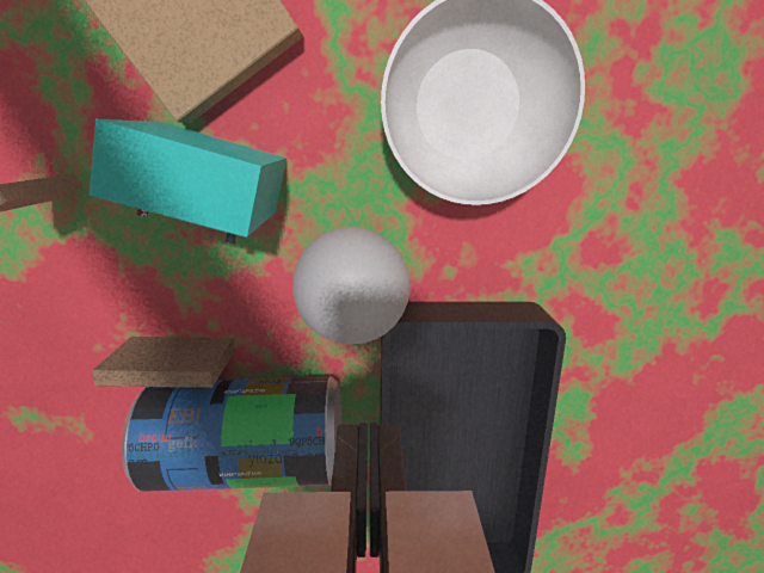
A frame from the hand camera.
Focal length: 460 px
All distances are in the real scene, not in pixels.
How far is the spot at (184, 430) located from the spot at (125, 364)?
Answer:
roughly 5.2 centimeters
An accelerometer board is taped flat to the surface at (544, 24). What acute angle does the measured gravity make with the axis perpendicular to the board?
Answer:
roughly 77°
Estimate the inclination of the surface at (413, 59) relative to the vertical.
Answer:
roughly 36°
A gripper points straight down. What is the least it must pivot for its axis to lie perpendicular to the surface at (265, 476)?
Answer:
roughly 16°
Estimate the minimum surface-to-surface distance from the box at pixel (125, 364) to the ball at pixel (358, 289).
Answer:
roughly 6.1 centimeters
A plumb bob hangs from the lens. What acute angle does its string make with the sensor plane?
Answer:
roughly 71°
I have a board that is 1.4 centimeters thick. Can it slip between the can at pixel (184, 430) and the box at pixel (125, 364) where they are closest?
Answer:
no
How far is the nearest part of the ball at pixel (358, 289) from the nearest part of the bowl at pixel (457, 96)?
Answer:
roughly 3.5 centimeters
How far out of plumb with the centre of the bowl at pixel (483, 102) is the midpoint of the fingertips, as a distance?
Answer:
roughly 10.0 centimeters
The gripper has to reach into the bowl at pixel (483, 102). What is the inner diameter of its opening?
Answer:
roughly 9.7 centimeters
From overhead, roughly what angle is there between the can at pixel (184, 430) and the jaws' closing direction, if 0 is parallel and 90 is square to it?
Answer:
roughly 2°
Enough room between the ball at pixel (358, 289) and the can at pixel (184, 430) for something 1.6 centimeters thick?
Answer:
yes
